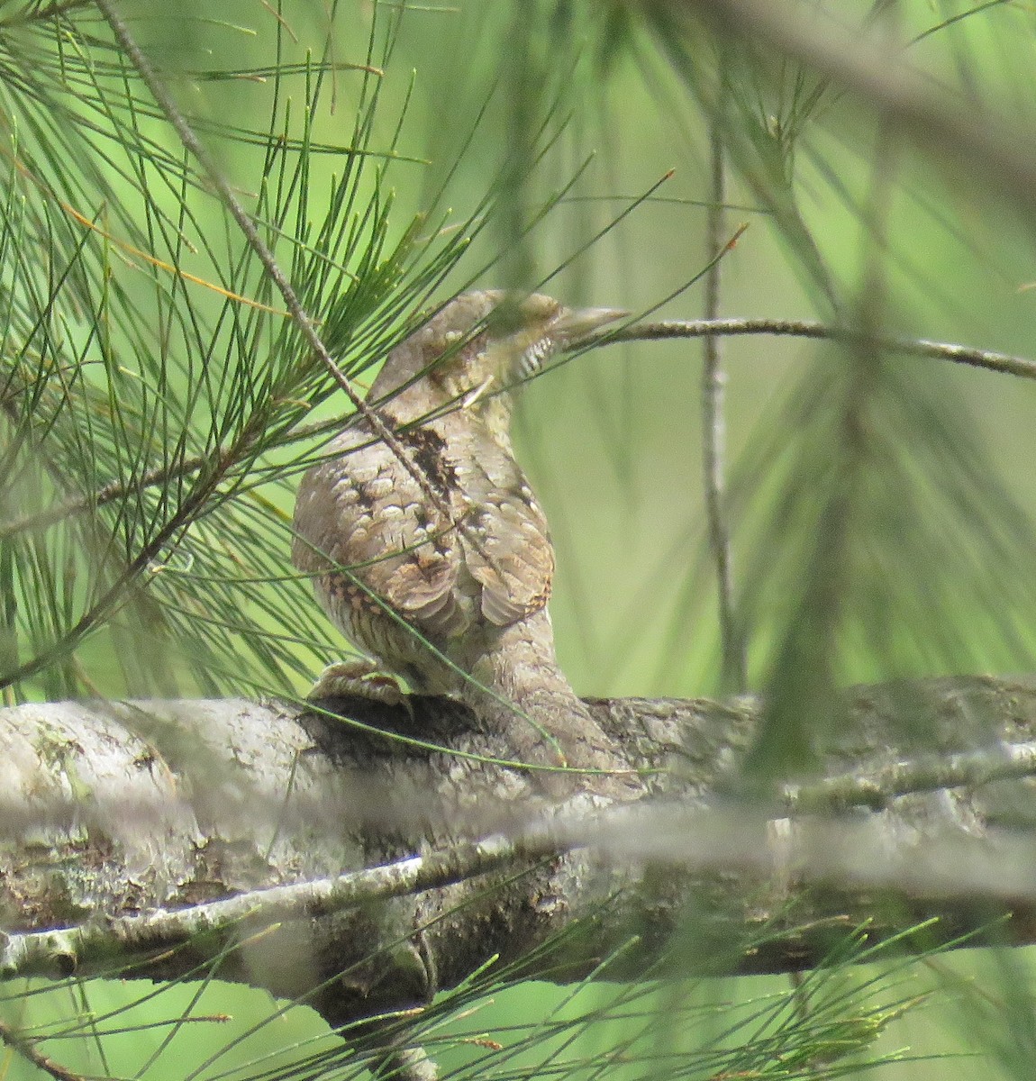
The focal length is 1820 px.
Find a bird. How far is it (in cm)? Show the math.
Position in the image: (452, 531)
Opposite edges: (435, 315), (543, 787)
Apparent size = √((543 − 435)² + (787 − 315)²) = 484 px
True size ≈ 12.8 cm
Distance = focal length × true size / apparent size = 1820 × 12.8 / 484 = 48.1 cm
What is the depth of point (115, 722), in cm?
40.9
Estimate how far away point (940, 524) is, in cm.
28.4
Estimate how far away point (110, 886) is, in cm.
39.8
